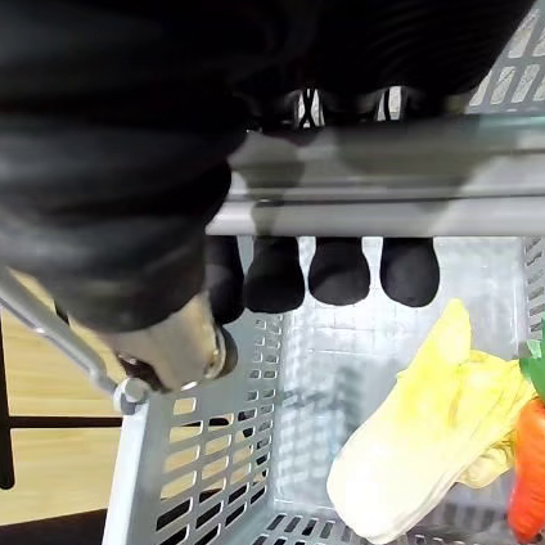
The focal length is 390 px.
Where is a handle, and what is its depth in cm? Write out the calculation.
Location: (489, 171)
Edges: (450, 121), (451, 235)
Size in pixels = sqrt((451 - 450)^2 + (235 - 121)^2) = 114 px
Real size: about 2.5 cm
Depth = focal length * real size / size in pixels = 390 * 2.5 / 114 = 8.6 cm
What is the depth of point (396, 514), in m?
0.257
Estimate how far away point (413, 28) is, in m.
0.063
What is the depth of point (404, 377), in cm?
28.5
